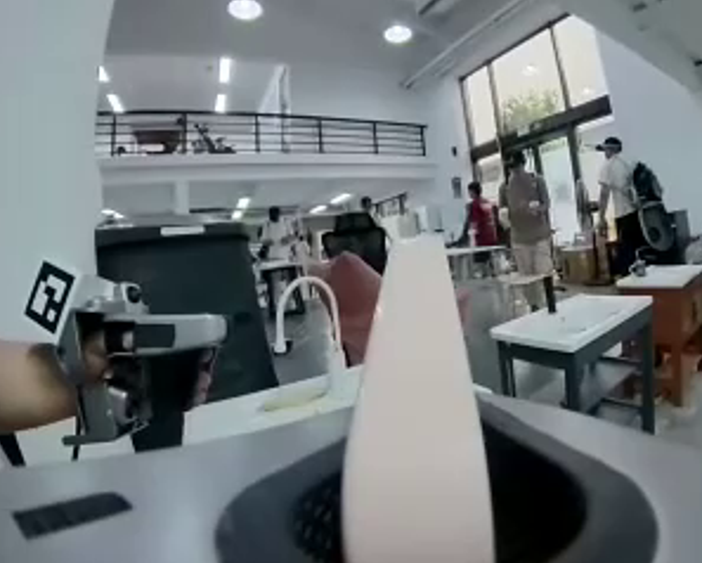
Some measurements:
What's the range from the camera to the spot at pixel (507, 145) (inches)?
240.5 inches
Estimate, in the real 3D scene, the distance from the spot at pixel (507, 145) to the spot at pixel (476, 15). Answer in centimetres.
266.4 centimetres
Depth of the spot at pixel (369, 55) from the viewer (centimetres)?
724.2 centimetres
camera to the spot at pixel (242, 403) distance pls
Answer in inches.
41.1 inches
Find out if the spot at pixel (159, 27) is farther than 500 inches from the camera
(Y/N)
N
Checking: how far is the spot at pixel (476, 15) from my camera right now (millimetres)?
5246 millimetres
